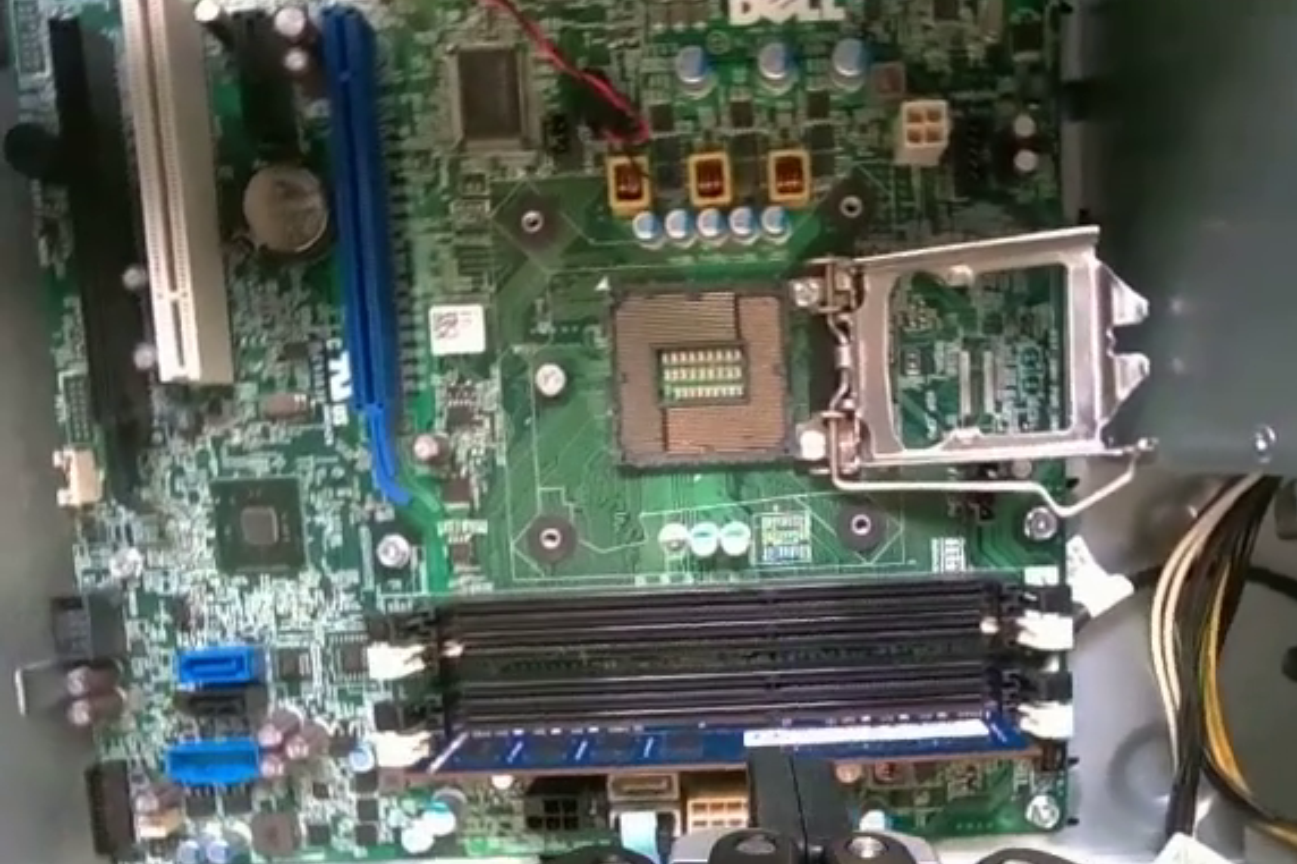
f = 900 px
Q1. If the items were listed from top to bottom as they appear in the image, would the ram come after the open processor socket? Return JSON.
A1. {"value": "yes"}

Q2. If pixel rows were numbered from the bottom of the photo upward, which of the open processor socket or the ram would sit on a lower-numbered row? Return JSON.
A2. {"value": "the ram"}

